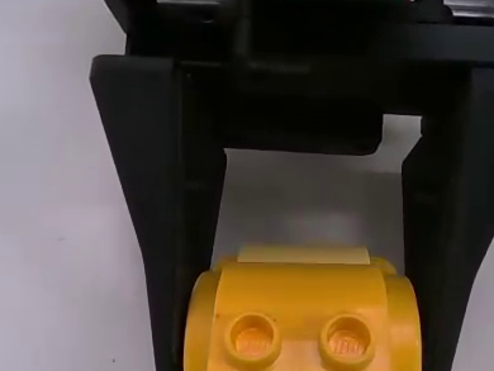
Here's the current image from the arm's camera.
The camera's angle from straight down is 37 degrees.
